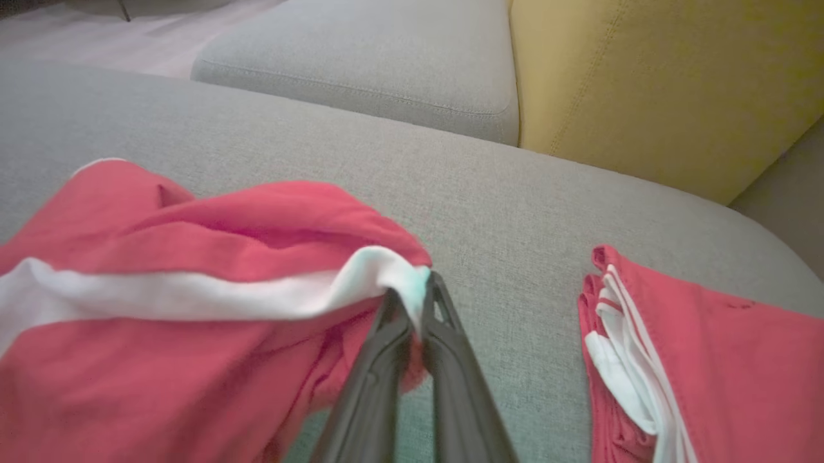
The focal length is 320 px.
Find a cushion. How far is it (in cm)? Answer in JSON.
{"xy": [402, 60], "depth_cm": 50.1}
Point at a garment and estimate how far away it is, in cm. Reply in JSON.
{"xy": [190, 304], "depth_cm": 8.8}
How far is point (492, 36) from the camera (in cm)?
68.7
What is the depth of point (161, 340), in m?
0.087
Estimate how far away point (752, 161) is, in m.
0.383
